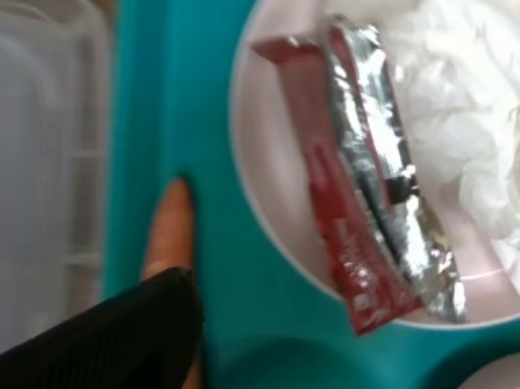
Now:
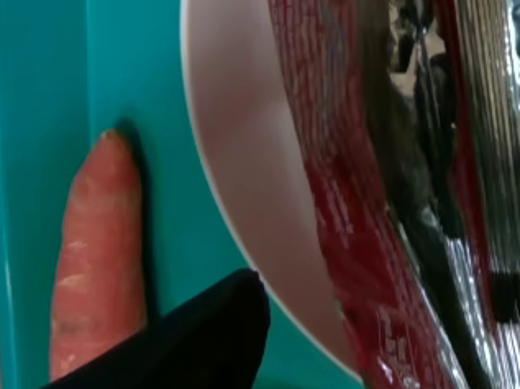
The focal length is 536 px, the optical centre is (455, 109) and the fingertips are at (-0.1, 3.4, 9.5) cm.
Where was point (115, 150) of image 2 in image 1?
[180, 190]
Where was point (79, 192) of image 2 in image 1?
[160, 210]
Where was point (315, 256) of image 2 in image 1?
[307, 216]
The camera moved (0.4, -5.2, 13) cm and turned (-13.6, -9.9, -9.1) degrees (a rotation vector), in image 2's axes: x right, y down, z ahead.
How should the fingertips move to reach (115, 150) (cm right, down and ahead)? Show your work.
Match in image 1: (180, 190)
Lens distortion: small
Corrected for the turn = (180, 190) rotated by (13.6, 9.9, 9.1) degrees = (289, 27)
Parallax in x = 289 − 115 = 174 px
Pixels from centre = 289 − 455 = -166 px
Depth = (focal length × move right − pixels from centre × move ahead) ÷ parallax = (536 × 0.4 − (-166) × 13) ÷ 174 = (214.4 − (-2158)) ÷ 174 = 2372.4 ÷ 174 = 13.6 cm
Right of the camera = (x − centre x) × depth ÷ focal length = (115 − 455) × 13.6 ÷ 536 = -8.6 cm
Down from the camera = (y − centre y) × depth ÷ focal length = (150 − 109) × 13.6 ÷ 536 = 1.0 cm
Offset = (right, down, depth) − fingertips = (-8.6, 1.0, 13.6) − (-0.1, 3.4, 9.5) = (-8.5, -2.4, 4.1) cm
Is that point where the fingertips would close? no
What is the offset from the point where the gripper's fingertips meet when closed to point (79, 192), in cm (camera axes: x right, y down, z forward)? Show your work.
Match in image 1: (160, 210)
Lens distortion: small
Corrected for the turn = (160, 210) rotated by (13.6, 9.9, 9.1) degrees = (271, 42)
Parallax in x = 271 − 79 = 192 px
Pixels from centre = 271 − 455 = -184 px
Depth = (focal length × move right − pixels from centre × move ahead) ÷ parallax = (536 × 0.4 − (-184) × 13) ÷ 192 = (214.4 − (-2392)) ÷ 192 = 2606.4 ÷ 192 = 13.6 cm
Right of the camera = (x − centre x) × depth ÷ focal length = (79 − 455) × 13.6 ÷ 536 = -9.5 cm
Down from the camera = (y − centre y) × depth ÷ focal length = (192 − 109) × 13.6 ÷ 536 = 2.1 cm
Offset = (right, down, depth) − fingertips = (-9.5, 2.1, 13.6) − (-0.1, 3.4, 9.5) = (-9.4, -1.3, 4.1) cm
Is that point where the fingertips would close? no
